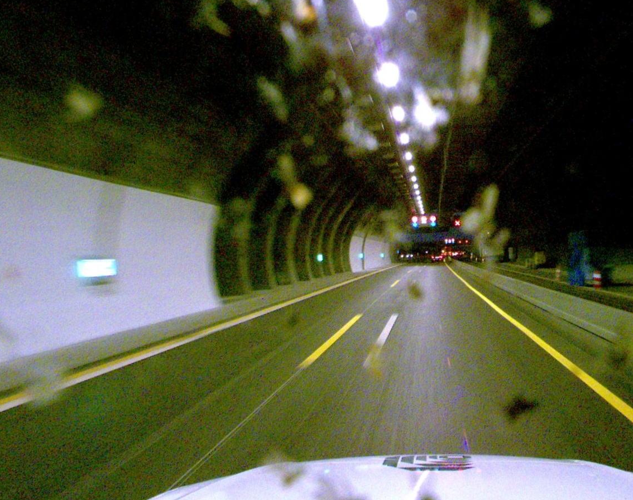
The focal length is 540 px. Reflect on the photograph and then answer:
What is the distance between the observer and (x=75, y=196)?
10.9 m

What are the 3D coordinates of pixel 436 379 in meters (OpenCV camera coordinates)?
(1.44, 1.52, 6.26)

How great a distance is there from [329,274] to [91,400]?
29.4 metres

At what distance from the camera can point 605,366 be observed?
6.45 m

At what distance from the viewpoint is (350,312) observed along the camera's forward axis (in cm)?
1391

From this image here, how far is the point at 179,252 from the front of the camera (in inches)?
591

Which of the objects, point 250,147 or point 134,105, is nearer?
point 134,105

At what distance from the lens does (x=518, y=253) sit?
61296 mm

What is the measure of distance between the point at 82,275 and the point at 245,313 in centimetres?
458

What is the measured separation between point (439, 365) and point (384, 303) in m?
9.55

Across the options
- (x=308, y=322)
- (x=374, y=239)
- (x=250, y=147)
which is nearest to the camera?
(x=308, y=322)

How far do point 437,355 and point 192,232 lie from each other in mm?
9551

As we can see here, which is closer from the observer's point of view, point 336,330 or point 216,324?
point 336,330

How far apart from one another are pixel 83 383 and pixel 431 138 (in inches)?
1009

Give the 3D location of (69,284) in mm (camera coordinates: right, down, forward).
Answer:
(-4277, 618, 10754)

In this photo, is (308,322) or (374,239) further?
(374,239)

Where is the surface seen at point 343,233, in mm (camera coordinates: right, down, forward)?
(2245, -1178, 39958)

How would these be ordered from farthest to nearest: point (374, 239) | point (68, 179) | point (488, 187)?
1. point (374, 239)
2. point (488, 187)
3. point (68, 179)

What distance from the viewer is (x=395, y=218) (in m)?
64.3

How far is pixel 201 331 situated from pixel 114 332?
1599 mm

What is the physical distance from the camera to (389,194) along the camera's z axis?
44.0 metres

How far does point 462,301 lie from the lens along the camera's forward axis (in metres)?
16.5

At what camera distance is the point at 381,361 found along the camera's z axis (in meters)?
7.59
